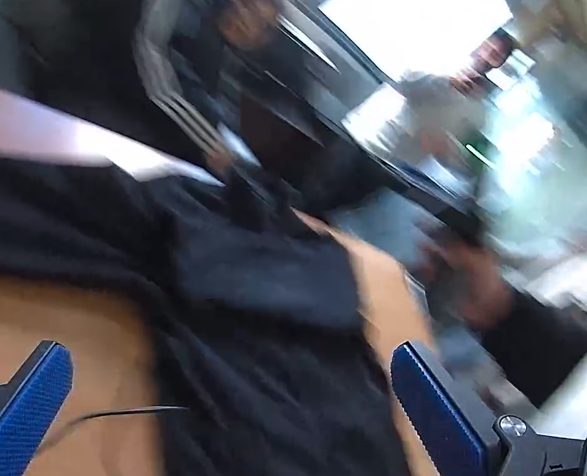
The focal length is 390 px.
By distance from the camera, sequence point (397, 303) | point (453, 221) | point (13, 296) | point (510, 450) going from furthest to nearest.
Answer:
point (397, 303)
point (453, 221)
point (13, 296)
point (510, 450)

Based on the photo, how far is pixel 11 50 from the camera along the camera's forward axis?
2.028ft

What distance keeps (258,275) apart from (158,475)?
334 millimetres

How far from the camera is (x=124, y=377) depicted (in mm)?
339

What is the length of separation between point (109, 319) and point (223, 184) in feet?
1.139

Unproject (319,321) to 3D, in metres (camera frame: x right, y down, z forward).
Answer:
(0.045, 0.139, 0.636)

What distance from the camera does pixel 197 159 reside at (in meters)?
0.881

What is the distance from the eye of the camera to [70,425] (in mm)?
269

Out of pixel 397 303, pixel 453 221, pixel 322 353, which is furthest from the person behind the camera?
pixel 397 303

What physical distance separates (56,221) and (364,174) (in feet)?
4.785

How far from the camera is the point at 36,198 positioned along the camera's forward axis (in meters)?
0.354

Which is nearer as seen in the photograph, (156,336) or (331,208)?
(156,336)

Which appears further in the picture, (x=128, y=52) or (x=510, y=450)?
(x=128, y=52)

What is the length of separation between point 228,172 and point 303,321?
283 millimetres

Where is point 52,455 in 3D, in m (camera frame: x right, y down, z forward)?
(-0.195, 0.187, 0.239)

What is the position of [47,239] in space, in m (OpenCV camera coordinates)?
(-0.253, 0.003, 0.342)

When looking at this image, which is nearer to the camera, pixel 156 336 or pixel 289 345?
pixel 156 336

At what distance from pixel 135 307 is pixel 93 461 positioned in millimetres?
178

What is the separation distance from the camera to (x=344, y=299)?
73.3 centimetres

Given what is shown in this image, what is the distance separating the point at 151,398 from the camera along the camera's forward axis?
1.135ft

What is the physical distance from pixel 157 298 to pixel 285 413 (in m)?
0.222

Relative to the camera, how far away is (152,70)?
73.6 cm

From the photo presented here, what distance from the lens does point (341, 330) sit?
0.670 m
